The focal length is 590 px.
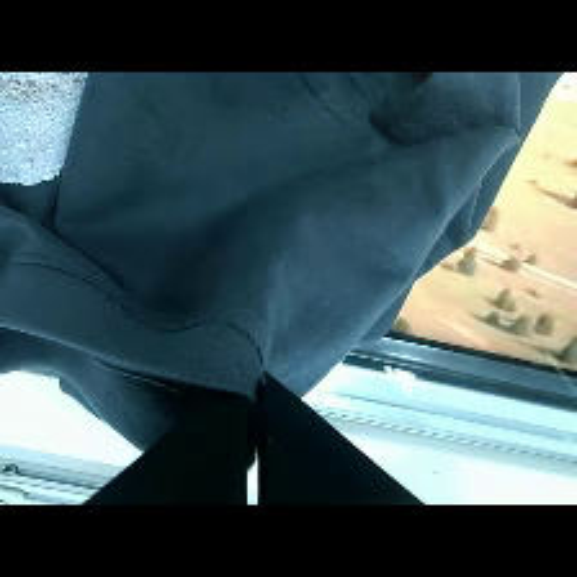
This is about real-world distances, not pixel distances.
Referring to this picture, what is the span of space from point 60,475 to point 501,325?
1.005 ft

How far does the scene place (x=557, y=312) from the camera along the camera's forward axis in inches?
13.53

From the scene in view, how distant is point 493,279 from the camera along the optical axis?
33.6cm

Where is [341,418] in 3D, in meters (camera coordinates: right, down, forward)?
(0.059, 0.064, 0.383)

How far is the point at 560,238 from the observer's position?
0.322 metres

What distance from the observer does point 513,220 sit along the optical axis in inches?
12.53

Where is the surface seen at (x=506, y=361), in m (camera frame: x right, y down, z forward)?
(0.156, 0.026, 0.361)

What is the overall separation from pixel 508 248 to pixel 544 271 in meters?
0.026

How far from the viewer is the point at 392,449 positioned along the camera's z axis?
0.393 m

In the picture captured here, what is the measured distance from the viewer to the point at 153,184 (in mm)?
205

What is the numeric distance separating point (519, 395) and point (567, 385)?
2.9cm

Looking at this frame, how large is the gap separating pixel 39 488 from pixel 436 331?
288 millimetres

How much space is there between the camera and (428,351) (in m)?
0.361

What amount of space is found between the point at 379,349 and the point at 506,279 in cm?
8.2

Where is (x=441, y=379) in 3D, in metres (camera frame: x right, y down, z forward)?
(0.120, 0.038, 0.369)

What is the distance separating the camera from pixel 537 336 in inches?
13.84

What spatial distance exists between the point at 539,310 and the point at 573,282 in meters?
0.023

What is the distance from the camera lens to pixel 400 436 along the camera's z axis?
389mm
